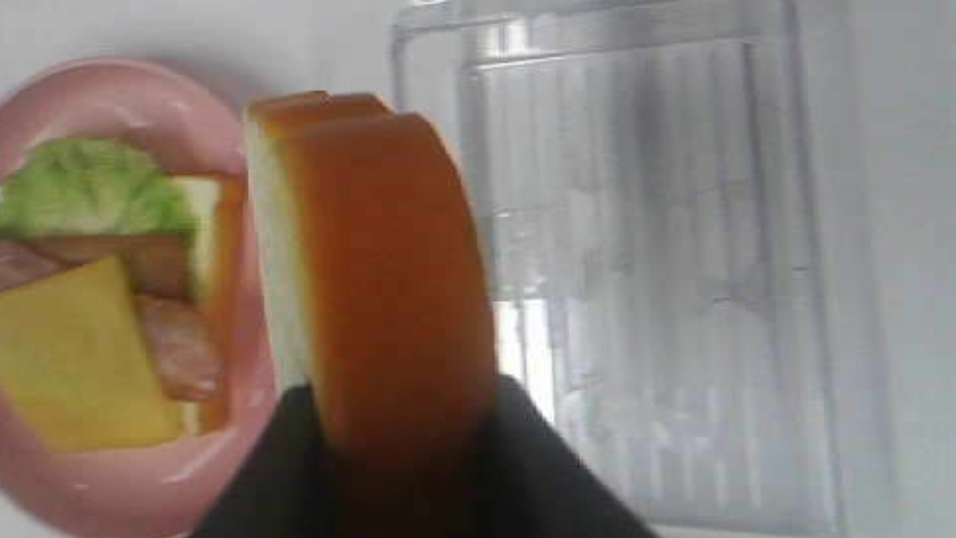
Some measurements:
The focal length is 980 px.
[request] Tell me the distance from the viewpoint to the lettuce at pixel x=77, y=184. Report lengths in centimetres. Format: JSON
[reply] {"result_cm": 42.8}
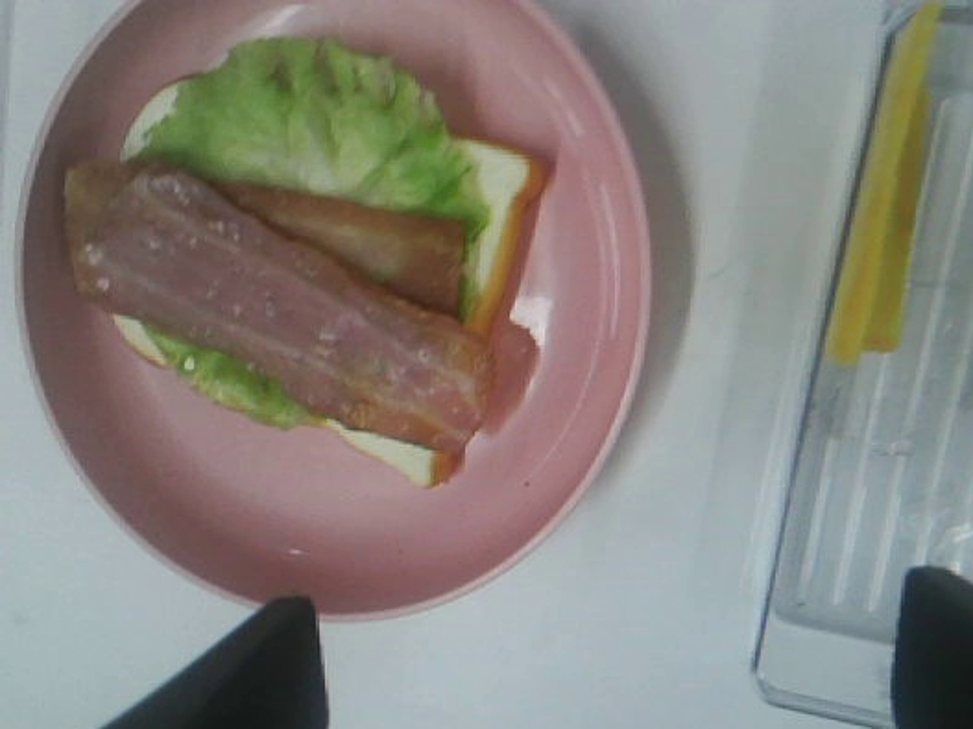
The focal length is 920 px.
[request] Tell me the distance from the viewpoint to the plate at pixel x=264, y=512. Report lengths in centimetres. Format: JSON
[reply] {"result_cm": 32.0}
